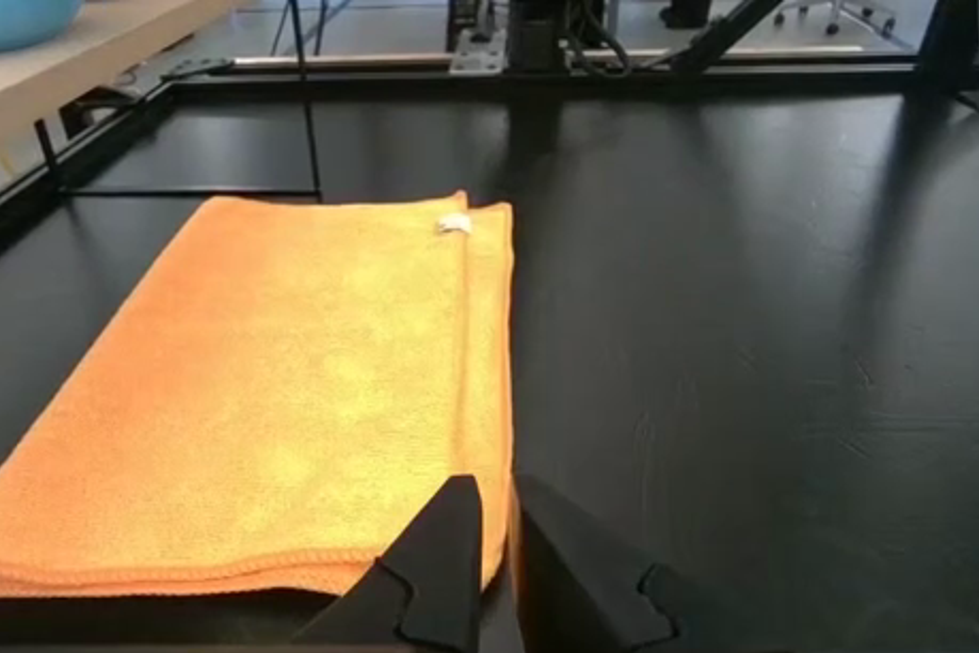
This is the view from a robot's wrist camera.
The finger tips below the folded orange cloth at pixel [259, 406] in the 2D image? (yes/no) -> Yes.
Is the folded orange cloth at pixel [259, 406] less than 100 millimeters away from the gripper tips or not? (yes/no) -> No.
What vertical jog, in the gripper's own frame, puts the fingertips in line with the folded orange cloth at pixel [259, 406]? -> 52 millimeters down.
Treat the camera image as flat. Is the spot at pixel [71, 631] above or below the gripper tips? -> Below.
